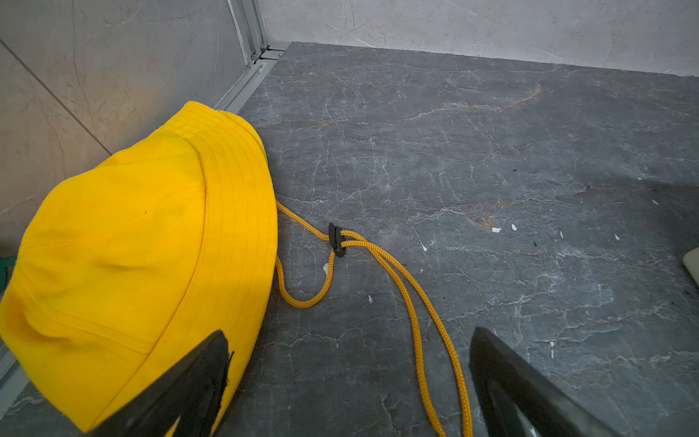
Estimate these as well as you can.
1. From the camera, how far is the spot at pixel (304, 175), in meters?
0.218 m, roughly.
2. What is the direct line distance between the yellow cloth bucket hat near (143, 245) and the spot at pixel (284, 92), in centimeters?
I'd say 21.4 cm.
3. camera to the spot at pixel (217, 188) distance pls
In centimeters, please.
Roughly 18.0 cm from the viewpoint.
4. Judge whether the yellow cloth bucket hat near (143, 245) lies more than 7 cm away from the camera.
Yes.
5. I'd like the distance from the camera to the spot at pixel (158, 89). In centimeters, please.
27.0 cm from the camera.
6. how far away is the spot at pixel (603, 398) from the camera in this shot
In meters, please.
0.127 m from the camera.
